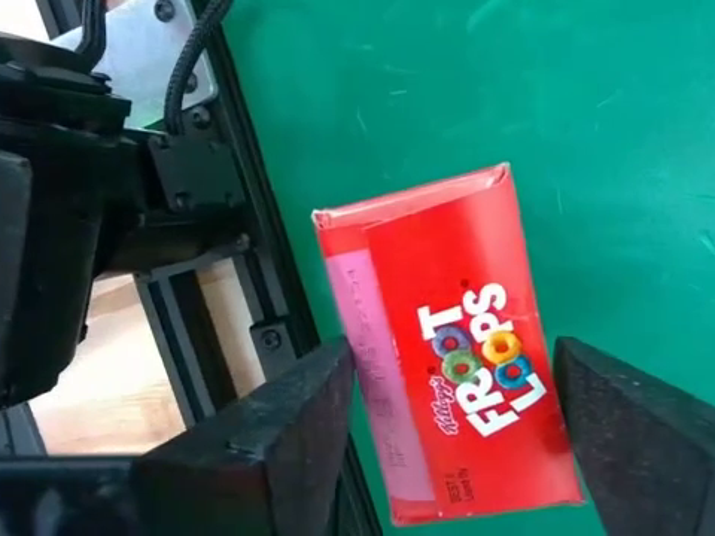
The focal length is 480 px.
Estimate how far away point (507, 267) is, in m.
0.091
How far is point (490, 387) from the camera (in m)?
0.094
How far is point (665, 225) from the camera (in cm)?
20.0
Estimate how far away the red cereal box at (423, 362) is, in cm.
9.8
